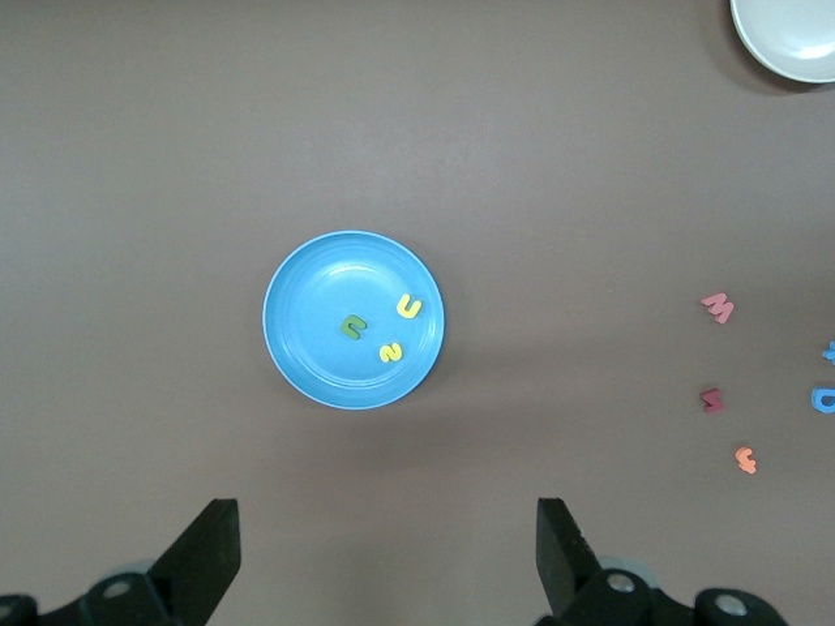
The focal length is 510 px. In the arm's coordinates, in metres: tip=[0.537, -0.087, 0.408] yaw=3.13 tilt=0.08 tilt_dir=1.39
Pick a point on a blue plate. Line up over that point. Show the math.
Blue plate: at (341, 339)
Going straight down, the gripper lands at: (417, 312)
Offset right in the picture ≈ -0.087 m
Offset up in the picture ≈ -0.030 m
Picture right, in the arm's axes = (cos(yaw), sin(yaw)) = (cos(3.13), sin(3.13)) = (-1.000, 0.012)
Picture up, in the arm's axes = (-sin(yaw), cos(yaw)) = (-0.012, -1.000)
Move = offset right × picture right + offset up × picture up = -0.087 × (-1.000, 0.012) + (-0.030) × (-0.012, -1.000) = (0.087, 0.029) m
Goal = tip + move = (0.537, -0.087) + (0.087, 0.029) = (0.624, -0.058) m
Length of the move = √(0.087² + 0.029²) = 0.092 m
Lined up before the move (within 0.02 m)? 0.092 ≥ 0.02, so no
